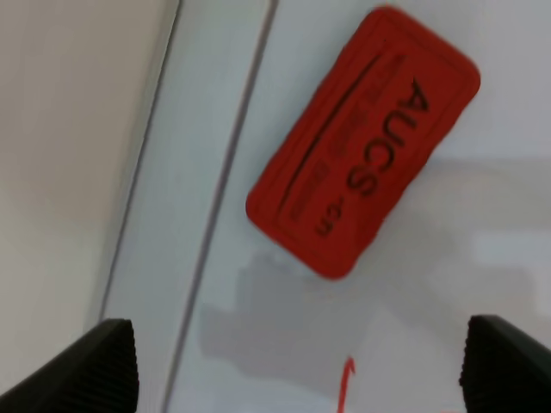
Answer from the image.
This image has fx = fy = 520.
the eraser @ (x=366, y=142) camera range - 21.6 cm
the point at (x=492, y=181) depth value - 22.8 cm
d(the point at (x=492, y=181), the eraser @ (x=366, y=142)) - 6.0 cm
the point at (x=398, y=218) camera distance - 23.6 cm
